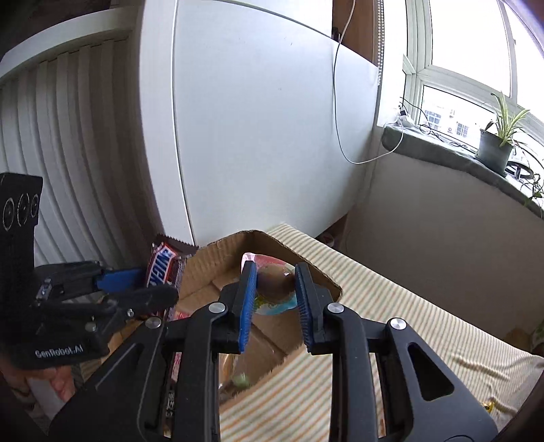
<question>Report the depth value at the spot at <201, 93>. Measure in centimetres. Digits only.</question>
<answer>20.3</answer>
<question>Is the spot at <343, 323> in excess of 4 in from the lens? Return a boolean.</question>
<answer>false</answer>
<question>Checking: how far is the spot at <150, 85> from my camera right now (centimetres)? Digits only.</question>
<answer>15.1</answer>
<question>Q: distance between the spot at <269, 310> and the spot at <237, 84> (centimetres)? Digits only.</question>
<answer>25.6</answer>
